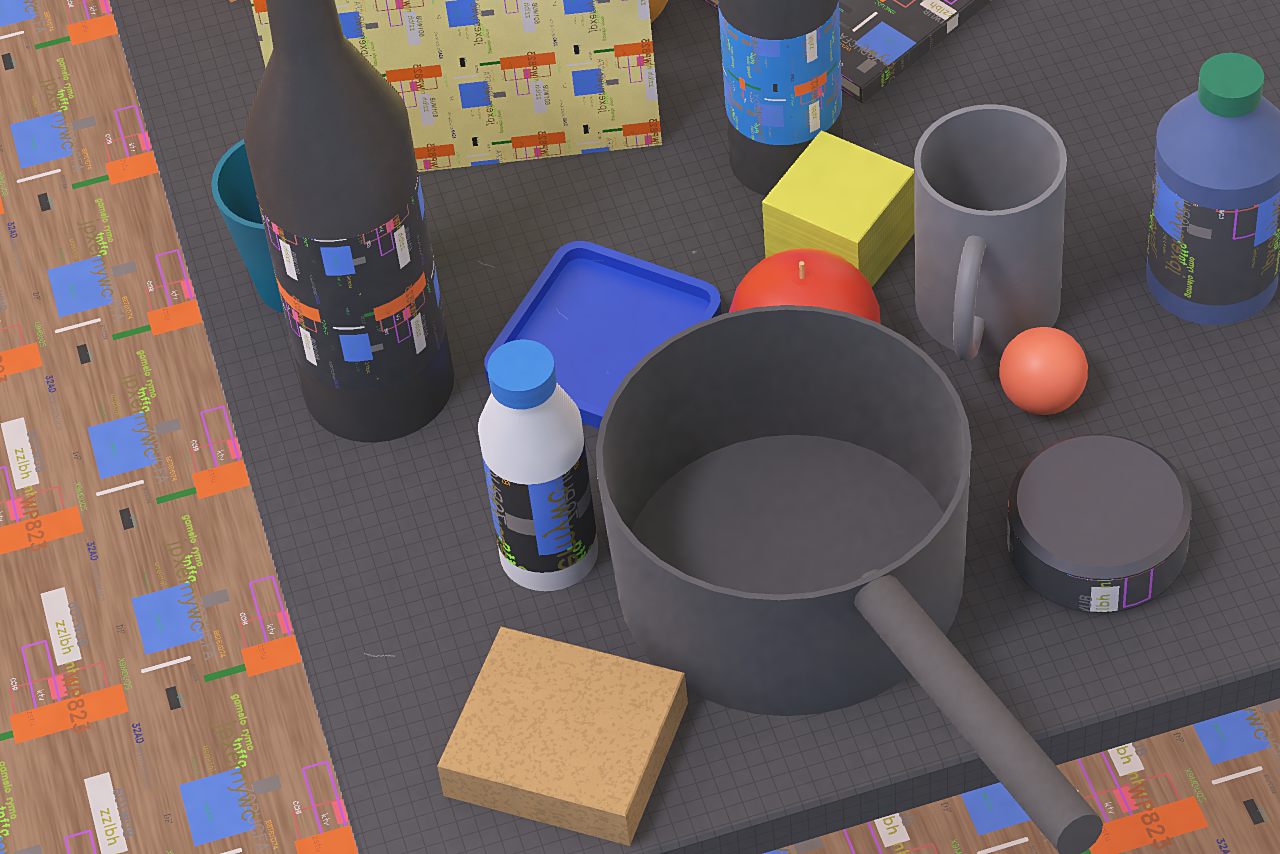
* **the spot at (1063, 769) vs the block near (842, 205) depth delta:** 94cm
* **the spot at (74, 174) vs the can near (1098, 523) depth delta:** 154cm
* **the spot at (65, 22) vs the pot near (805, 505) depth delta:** 161cm
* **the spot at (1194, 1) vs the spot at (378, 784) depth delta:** 28cm
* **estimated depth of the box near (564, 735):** 149cm
